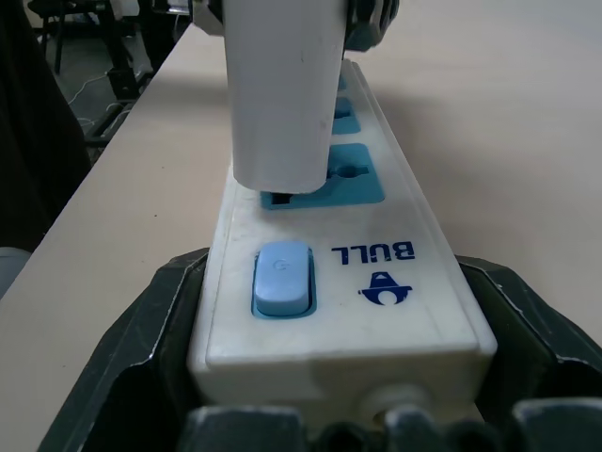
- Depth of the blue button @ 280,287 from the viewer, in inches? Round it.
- 3 inches
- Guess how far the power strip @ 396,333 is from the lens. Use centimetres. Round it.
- 6 centimetres
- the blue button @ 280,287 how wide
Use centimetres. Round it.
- 1 centimetre
